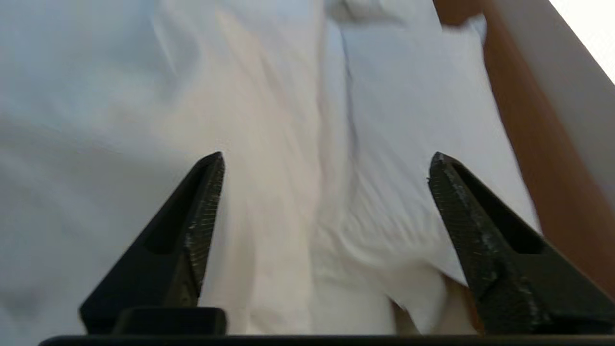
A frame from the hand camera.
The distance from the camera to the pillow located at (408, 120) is 24.2 in.
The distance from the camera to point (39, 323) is 8.7 in.
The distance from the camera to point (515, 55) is 31.3 in.
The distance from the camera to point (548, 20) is 31.0 in.
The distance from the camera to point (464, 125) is 24.2 in.
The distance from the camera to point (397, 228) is 20.6 in.
